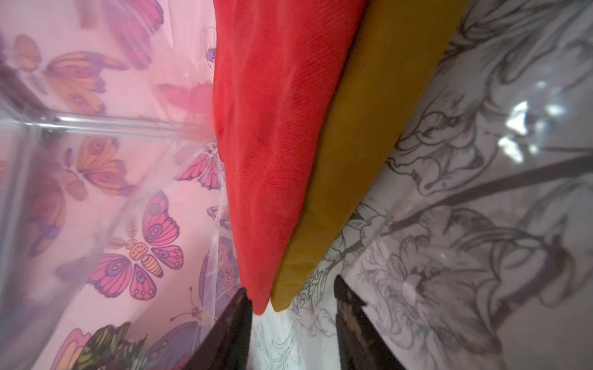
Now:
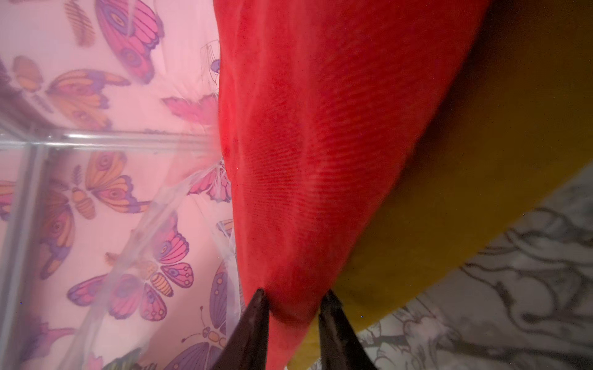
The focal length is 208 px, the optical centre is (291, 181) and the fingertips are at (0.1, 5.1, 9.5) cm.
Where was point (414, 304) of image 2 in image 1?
[365, 209]
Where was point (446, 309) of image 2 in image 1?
[385, 204]
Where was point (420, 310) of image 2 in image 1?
[370, 213]
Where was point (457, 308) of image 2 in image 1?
[391, 200]
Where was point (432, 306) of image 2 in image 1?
[376, 206]
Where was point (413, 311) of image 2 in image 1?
[365, 217]
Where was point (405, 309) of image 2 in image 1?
[359, 218]
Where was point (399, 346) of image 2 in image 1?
[357, 250]
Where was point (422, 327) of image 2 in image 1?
[371, 227]
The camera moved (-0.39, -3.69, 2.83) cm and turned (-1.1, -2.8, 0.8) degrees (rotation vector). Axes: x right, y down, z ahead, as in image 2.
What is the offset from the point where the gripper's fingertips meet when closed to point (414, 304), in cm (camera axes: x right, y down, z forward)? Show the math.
Match in image 1: (365, 209)
Lens distortion: small
With the camera's turn undone = (365, 209) rotated by (1.1, 2.8, -0.8) degrees = (377, 204)
Parallax in y = 204 - 304 = -100 px
Pixels from centre = 204 - 181 = 23 px
Depth = (focal length * move down - pixels from centre * move ahead) / parallax = (208 * (-3.69) - 23 * 2.83) / (-100) = (-767.52 - 65.09) / (-100) = -832.61 / (-100) = 8.3 cm
Right of the camera: about 4.9 cm
Down from the camera: about 4.6 cm
Offset = (right, down, depth) - fingertips = (4.9, 4.6, 8.3) - (0.1, 5.1, 9.5) = (4.8, -0.5, -1.2) cm
Between the fingers? maybe
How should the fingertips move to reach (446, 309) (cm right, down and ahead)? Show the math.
Match in image 1: (385, 204)
Lens distortion: small
With the camera's turn undone = (385, 204) rotated by (1.1, 2.8, -0.8) degrees = (398, 199)
Parallax in y = 199 - 309 = -110 px
Pixels from centre = 199 - 181 = 18 px
Depth = (focal length * move down - pixels from centre * move ahead) / parallax = (208 * (-3.69) - 18 * 2.83) / (-110) = (-767.52 - 50.94) / (-110) = -818.46 / (-110) = 7.4 cm
Right of the camera: about 5.6 cm
Down from the camera: about 4.3 cm
Offset = (right, down, depth) - fingertips = (5.6, 4.3, 7.4) - (0.1, 5.1, 9.5) = (5.5, -0.8, -2.1) cm
Between the fingers? no
